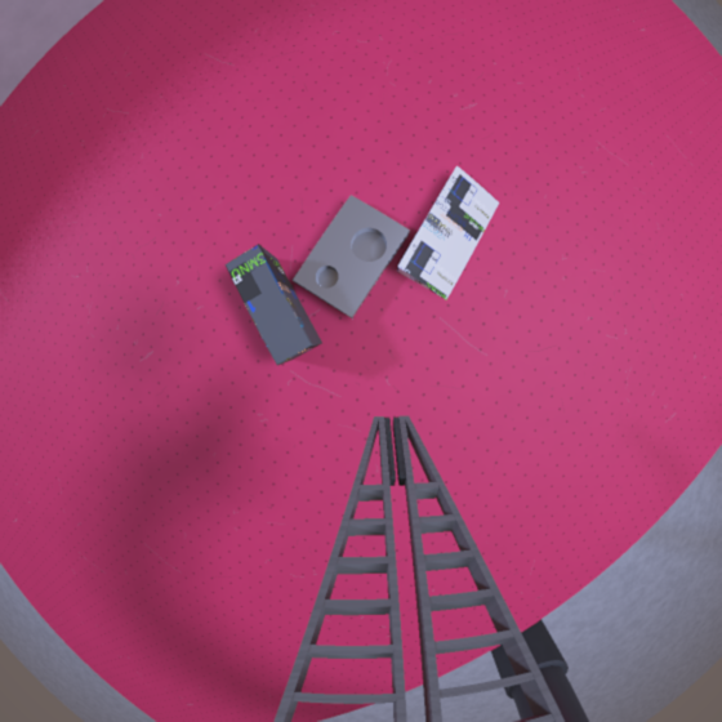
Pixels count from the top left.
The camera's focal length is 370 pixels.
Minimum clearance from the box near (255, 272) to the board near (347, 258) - 0.004 m
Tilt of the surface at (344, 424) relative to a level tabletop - 0°
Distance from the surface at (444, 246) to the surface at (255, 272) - 0.148 m
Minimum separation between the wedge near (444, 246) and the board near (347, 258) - 0.006 m
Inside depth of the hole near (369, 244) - 0.013 m
